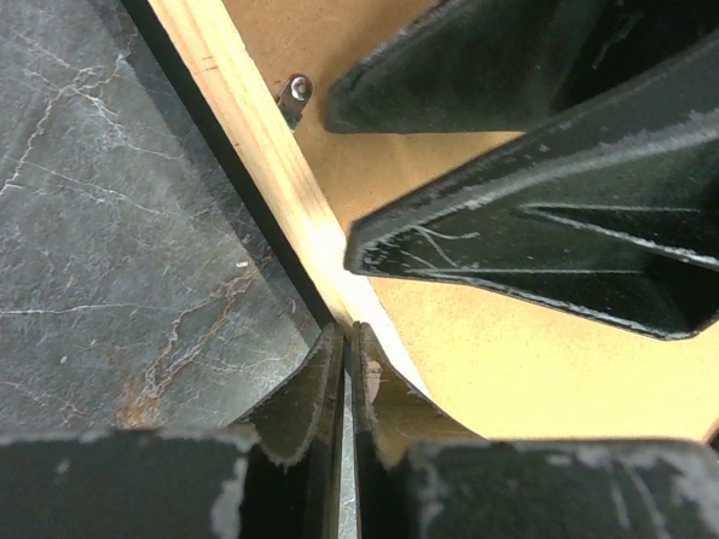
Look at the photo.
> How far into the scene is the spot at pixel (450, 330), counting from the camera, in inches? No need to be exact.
7
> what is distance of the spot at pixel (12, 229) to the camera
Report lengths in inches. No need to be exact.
5
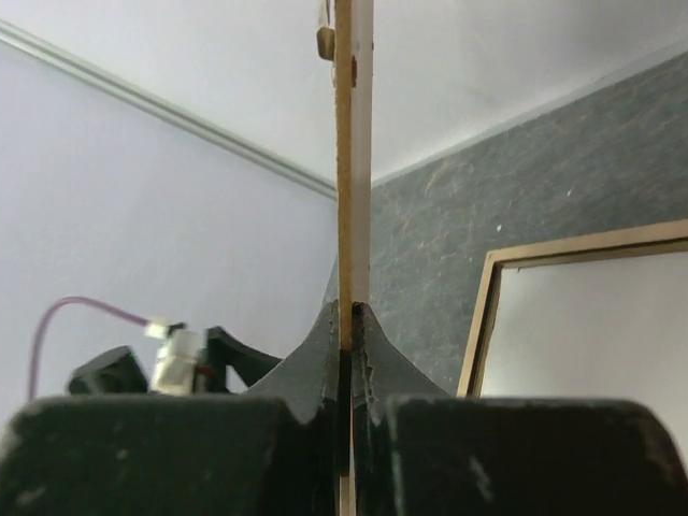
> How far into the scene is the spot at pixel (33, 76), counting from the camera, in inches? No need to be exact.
33
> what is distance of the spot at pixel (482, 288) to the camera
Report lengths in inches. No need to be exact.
21
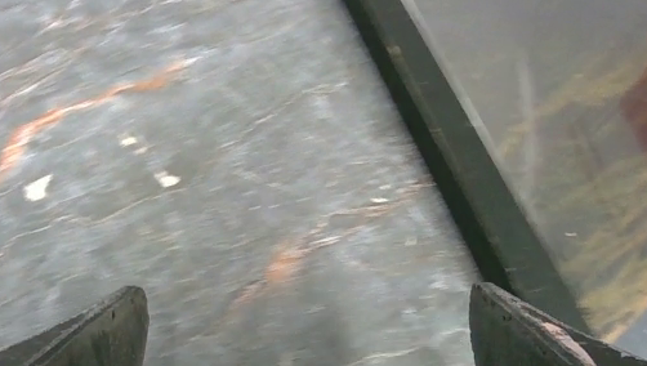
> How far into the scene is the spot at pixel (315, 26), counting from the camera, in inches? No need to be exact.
11
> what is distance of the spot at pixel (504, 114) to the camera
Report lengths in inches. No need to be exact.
10
